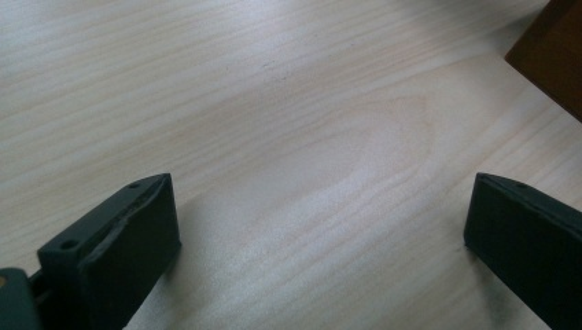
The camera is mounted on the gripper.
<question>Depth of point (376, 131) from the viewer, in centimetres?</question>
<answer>11.5</answer>
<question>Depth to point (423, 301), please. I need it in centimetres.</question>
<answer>8.8</answer>
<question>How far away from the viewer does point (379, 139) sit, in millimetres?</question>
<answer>113</answer>
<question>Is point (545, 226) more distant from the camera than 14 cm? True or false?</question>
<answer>False.</answer>
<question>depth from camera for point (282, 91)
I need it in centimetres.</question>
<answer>12.4</answer>
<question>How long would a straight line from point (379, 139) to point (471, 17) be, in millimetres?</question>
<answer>91</answer>
